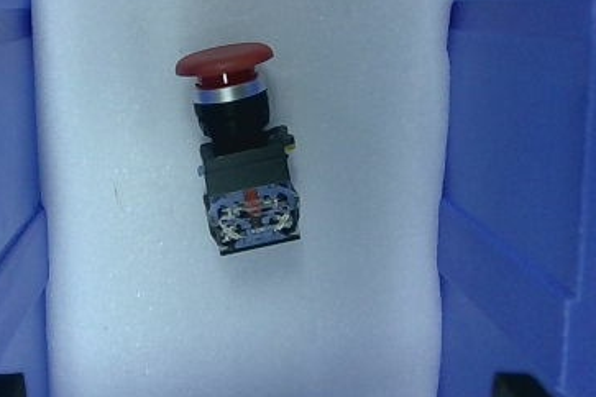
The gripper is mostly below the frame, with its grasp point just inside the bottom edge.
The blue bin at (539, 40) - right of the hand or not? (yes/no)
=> Yes
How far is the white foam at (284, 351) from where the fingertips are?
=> 7.2 in
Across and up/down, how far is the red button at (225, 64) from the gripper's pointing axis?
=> Left: 0.2 in, up: 2.5 in
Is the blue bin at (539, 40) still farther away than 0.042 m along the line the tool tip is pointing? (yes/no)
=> Yes
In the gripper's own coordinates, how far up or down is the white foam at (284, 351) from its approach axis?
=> Down: 2.6 in
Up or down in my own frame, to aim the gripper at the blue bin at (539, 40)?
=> Up
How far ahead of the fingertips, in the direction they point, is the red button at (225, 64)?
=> 5.0 in
